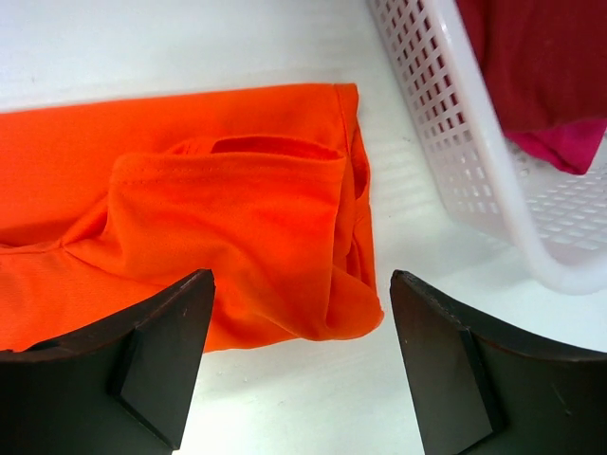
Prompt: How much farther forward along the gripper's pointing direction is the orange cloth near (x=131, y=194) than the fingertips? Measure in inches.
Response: Roughly 1.6 in

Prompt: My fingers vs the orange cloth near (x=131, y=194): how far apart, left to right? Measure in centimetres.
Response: Left by 7.8 cm

